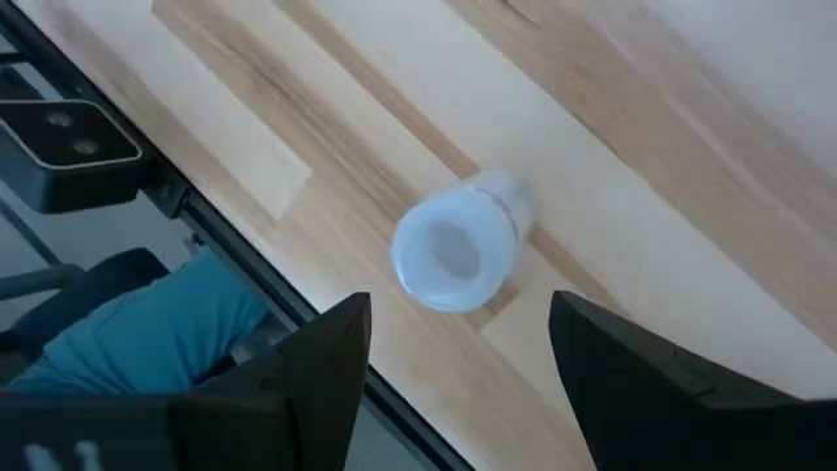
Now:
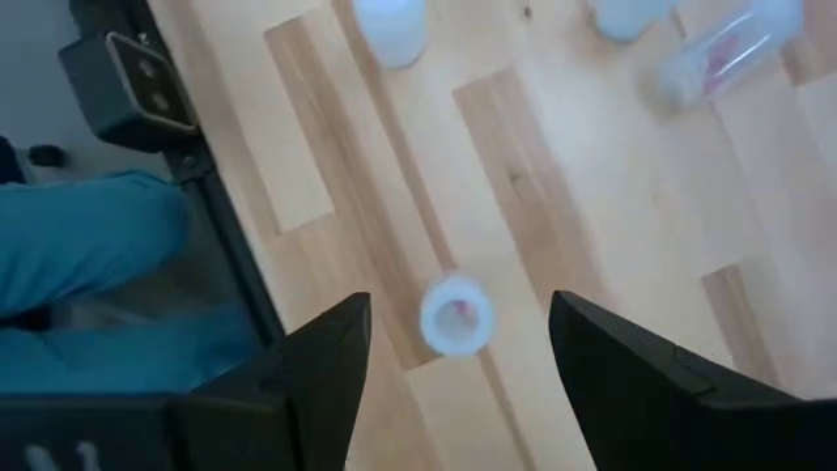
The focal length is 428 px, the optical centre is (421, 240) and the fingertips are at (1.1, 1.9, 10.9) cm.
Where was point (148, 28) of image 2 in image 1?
[76, 77]
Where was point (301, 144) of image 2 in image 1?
[243, 112]
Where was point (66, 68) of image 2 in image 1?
out of view
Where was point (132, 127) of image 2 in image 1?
[60, 188]
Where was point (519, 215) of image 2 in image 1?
[543, 45]
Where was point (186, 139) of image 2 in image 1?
[146, 169]
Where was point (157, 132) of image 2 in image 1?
[96, 179]
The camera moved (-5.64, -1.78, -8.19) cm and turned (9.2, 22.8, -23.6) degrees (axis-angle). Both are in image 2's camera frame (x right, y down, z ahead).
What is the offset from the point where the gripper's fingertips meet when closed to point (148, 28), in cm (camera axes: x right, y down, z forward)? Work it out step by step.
Match in image 1: (76, 77)
Lens distortion: small
Corrected for the turn = (76, 77) rotated by (-9.2, -22.8, 23.6) degrees = (-141, -122)
Disparity in x = -141 − 148 = -289 px
Pixels from centre = -141 − 421 = -562 px
Depth = (focal length × move right − pixels from centre × move ahead) ÷ disparity = (428 × (-5.64) − (-562) × (-8.19)) ÷ (-289) = (-2413.92 − 4602.78) ÷ (-289) = -7016.7 ÷ (-289) = 24.3 cm
Right of the camera ≈ -15.8 cm
Down from the camera ≈ -12.2 cm
From the fingertips = (right, down, depth) − fingertips = (-15.8, -12.2, 24.3) − (1.1, 1.9, 10.9) = (-16.9, -14.1, 13.4) cm
If I closed now, would that point be between the fingertips? no
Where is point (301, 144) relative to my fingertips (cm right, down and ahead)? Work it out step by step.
Match in image 1: (243, 112)
Lens distortion: small
Corrected for the turn = (243, 112) rotated by (-9.2, -22.8, 23.6) degrees = (89, 49)
Disparity in x = 89 − 301 = -212 px
Pixels from centre = 89 − 421 = -332 px
Depth = (focal length × move right − pixels from centre × move ahead) ÷ disparity = (428 × (-5.64) − (-332) × (-8.19)) ÷ (-212) = (-2413.92 − 2719.08) ÷ (-212) = -5133 ÷ (-212) = 24.2 cm
Right of the camera = (x − centre x) × depth ÷ focal length = (301 − 421) × 24.2 ÷ 428 = -6.8 cm
Down from the camera = (y − centre y) × depth ÷ focal length = (144 − 240) × 24.2 ÷ 428 = -5.4 cm
From the fingertips = (right, down, depth) − fingertips = (-6.8, -5.4, 24.2) − (1.1, 1.9, 10.9) = (-7.9, -7.3, 13.3) cm
If I closed now, would that point be between the fingertips? no
